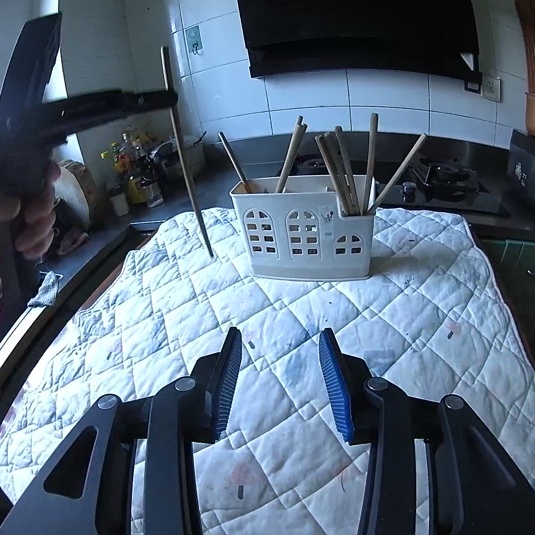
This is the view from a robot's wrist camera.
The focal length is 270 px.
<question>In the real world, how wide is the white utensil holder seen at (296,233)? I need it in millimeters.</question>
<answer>Approximately 185 millimeters.</answer>
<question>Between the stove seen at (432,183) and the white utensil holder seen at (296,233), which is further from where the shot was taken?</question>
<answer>The stove.</answer>
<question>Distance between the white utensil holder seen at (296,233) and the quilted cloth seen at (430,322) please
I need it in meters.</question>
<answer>Approximately 0.217 meters.</answer>
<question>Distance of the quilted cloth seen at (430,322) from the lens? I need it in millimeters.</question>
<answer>Approximately 300 millimeters.</answer>
